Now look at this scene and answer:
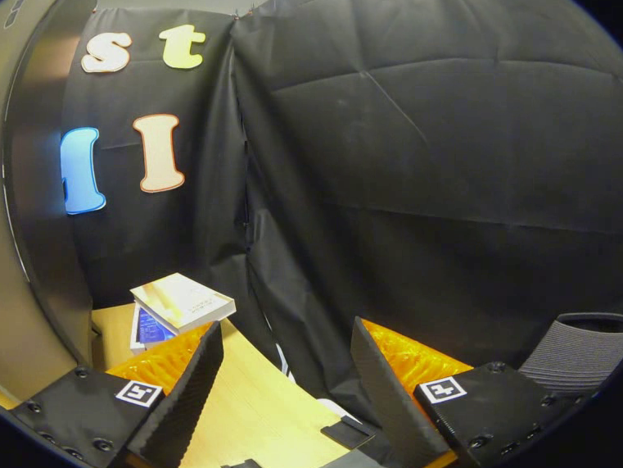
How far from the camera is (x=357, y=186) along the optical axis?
0.593 metres

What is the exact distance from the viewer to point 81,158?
512 mm

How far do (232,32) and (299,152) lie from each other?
0.766m

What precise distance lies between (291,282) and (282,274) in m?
0.051

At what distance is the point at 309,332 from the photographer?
2.921 feet

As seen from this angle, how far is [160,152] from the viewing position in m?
0.728

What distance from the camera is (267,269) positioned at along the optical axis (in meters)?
0.956

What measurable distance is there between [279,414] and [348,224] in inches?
20.06

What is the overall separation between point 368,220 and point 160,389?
577mm

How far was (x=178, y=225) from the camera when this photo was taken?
2.768 feet

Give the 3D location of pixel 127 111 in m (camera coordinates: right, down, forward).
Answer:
(-0.586, -0.444, 0.598)

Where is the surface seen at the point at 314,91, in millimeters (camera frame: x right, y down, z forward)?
(17, -411, 578)

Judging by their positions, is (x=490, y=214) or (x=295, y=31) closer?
(x=490, y=214)

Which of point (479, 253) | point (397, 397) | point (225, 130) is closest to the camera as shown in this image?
point (397, 397)

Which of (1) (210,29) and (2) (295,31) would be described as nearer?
(2) (295,31)

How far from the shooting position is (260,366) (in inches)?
19.30

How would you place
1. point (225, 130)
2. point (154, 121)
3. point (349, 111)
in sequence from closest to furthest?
1. point (349, 111)
2. point (154, 121)
3. point (225, 130)

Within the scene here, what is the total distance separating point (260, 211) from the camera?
0.956 m

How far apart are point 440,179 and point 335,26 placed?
52.2 cm

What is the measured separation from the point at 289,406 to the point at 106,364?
1.436 feet

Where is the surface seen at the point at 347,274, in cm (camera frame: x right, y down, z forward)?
(10.1, 12.9, 71.2)

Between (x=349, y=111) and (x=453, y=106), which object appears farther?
(x=349, y=111)

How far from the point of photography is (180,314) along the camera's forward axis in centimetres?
49.9
